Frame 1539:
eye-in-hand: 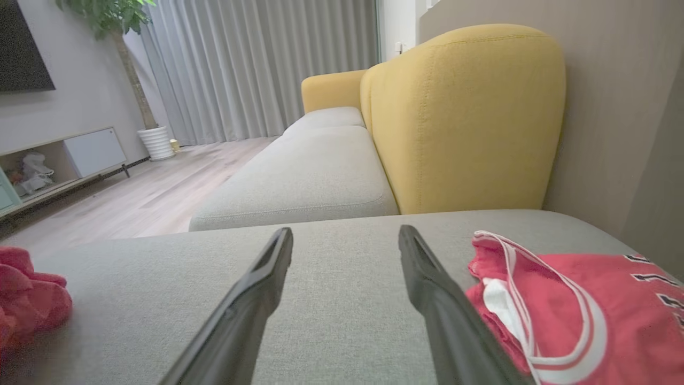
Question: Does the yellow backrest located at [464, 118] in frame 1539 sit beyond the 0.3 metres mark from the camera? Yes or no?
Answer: Yes

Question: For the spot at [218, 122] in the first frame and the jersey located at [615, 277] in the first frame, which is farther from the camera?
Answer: The spot at [218, 122] in the first frame

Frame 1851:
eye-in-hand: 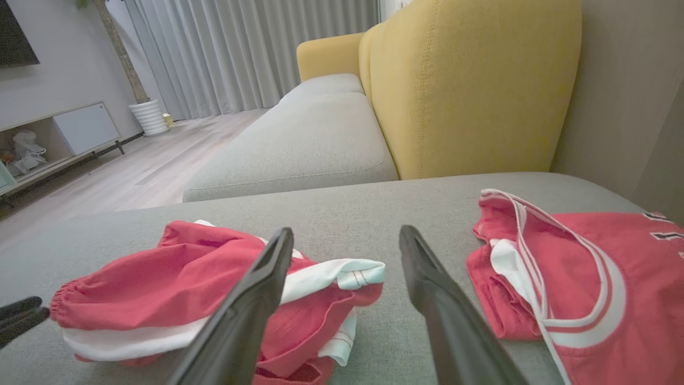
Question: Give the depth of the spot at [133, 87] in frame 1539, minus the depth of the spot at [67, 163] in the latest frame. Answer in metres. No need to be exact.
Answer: 0.9 metres

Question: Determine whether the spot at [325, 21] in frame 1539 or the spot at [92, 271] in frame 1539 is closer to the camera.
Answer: The spot at [92, 271] in frame 1539

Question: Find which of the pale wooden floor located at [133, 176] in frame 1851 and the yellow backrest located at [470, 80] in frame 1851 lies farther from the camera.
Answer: The pale wooden floor

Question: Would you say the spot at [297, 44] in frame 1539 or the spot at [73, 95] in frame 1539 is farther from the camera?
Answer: The spot at [297, 44] in frame 1539

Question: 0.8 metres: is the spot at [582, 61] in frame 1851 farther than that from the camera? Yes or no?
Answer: No

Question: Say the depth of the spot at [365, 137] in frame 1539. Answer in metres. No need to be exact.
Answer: ~1.3 metres

